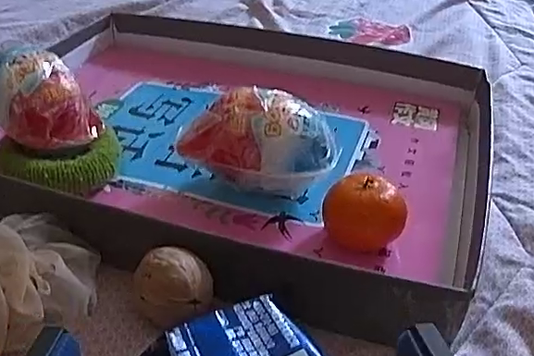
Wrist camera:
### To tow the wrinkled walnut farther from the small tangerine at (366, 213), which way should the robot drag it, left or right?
left

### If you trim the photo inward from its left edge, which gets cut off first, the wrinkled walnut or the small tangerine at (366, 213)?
the wrinkled walnut

